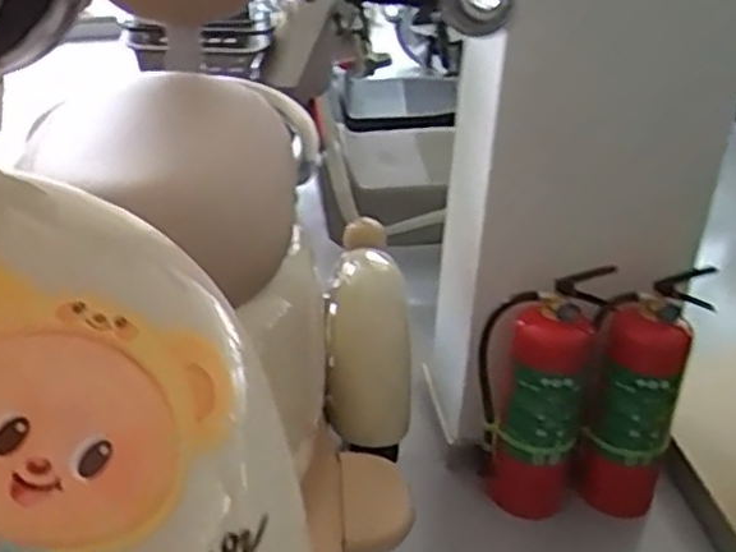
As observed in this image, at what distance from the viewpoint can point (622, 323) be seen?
3.902 feet

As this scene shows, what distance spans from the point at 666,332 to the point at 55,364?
1060mm

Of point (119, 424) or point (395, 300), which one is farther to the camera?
point (395, 300)

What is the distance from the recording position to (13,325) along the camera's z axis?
0.915 feet

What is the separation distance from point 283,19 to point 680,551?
1330mm

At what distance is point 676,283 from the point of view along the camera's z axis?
1177mm

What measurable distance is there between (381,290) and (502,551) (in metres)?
0.49

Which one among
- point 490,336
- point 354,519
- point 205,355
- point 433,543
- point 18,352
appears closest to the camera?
point 18,352

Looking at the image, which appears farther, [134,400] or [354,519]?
[354,519]

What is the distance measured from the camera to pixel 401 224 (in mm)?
1787

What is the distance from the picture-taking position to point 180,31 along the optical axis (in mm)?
1298

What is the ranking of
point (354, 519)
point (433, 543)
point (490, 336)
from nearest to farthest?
point (354, 519), point (490, 336), point (433, 543)

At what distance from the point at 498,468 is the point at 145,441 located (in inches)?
43.86

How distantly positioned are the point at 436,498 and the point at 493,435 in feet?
0.59

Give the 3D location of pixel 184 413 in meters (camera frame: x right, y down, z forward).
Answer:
(-0.070, 0.052, 0.299)

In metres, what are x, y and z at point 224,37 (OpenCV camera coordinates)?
(-0.309, -0.513, 1.693)

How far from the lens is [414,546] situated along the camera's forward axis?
1.39 meters

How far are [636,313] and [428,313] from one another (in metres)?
0.74

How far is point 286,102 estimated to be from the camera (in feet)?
3.76

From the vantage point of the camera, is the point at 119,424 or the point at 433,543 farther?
the point at 433,543

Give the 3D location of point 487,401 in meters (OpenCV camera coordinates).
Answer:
(0.191, 0.201, 1.255)

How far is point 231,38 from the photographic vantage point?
1683 mm

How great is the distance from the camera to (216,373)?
0.31 metres
